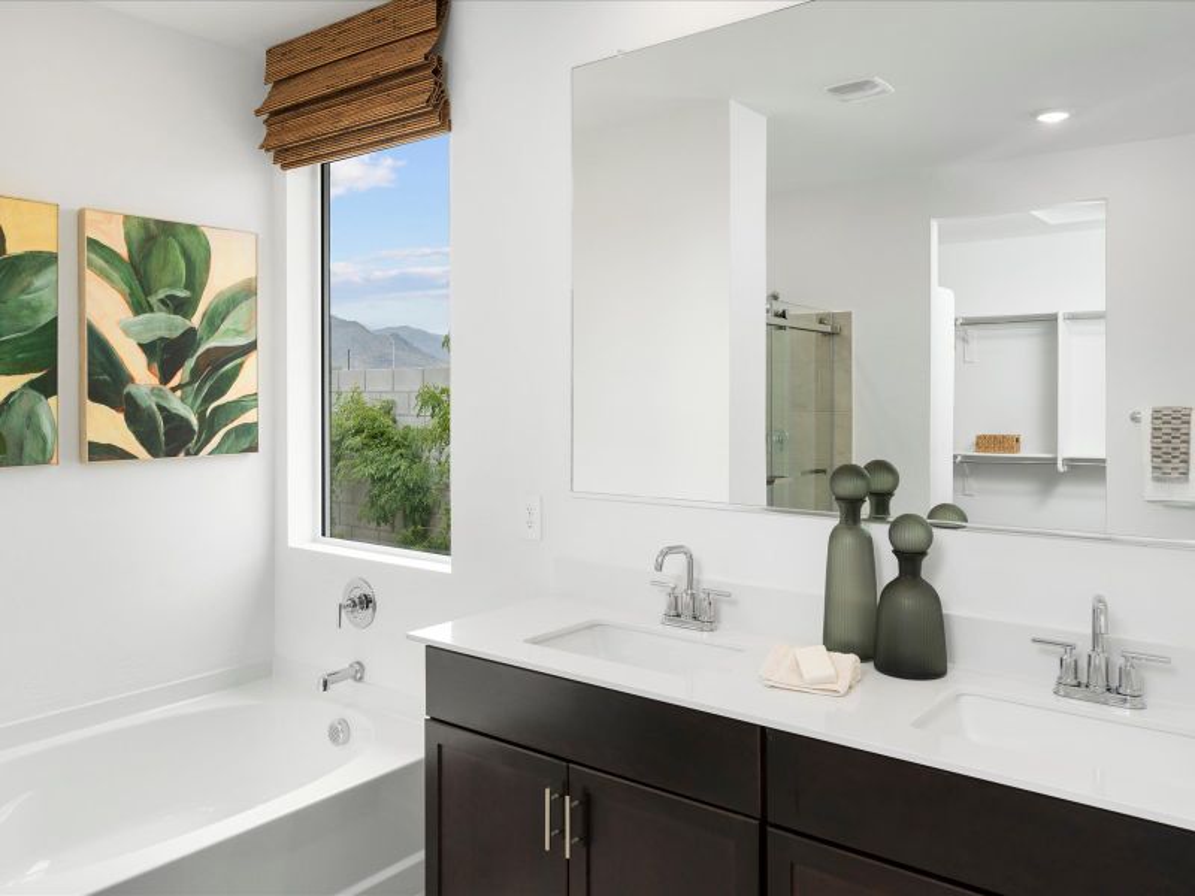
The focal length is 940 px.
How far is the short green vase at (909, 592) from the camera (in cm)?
169.4
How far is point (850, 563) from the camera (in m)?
1.81
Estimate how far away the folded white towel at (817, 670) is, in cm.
163.9
